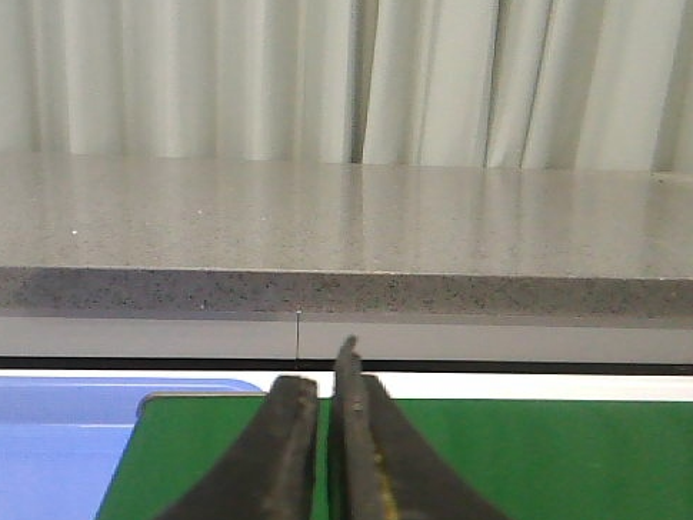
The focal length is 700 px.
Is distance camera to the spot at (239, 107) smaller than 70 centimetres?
nope
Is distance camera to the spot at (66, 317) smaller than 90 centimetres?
yep
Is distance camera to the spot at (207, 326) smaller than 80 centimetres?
yep
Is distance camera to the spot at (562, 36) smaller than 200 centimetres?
yep
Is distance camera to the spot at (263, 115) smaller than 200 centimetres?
yep
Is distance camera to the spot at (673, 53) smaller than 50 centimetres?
nope
